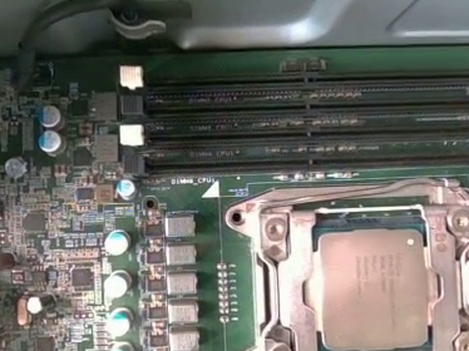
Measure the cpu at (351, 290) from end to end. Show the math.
Real size ≈ 4.5 cm
Opposite edges: (305, 290), (428, 290)
Size in the image = 428 - 305 = 123 px
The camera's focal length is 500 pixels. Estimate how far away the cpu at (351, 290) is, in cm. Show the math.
Depth = focal length · real size / size in the image = 500 · 4.5 / 123 = 18.3 cm
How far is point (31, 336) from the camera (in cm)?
18.2
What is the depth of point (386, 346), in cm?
17.7
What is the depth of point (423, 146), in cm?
18.6
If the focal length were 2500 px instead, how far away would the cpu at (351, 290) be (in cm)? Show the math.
Depth = focal length · real size / size in the image = 2500 · 4.5 / 123 = 91.5 cm
